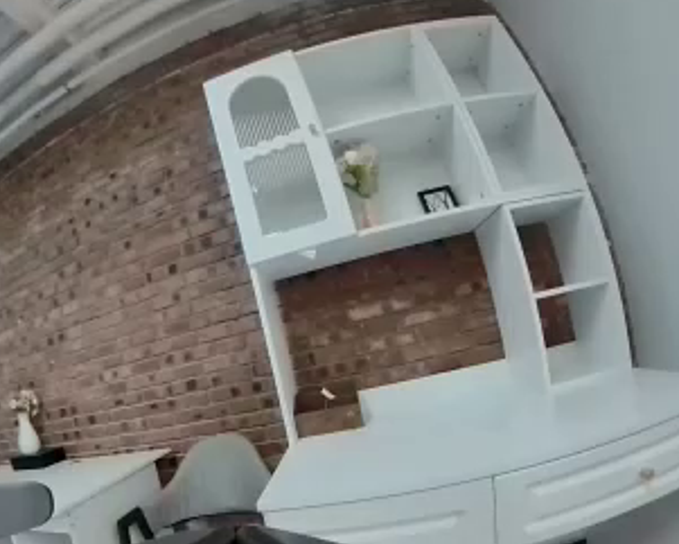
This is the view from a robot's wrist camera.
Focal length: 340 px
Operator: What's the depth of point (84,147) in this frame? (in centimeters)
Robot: 142.9 cm
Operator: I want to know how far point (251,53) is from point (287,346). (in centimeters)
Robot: 133.9 cm
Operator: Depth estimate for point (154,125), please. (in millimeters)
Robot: 1429 mm
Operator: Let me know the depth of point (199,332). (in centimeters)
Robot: 121.9 cm
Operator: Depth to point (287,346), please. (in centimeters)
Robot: 119.6 cm
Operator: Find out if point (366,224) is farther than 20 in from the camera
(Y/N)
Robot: Y
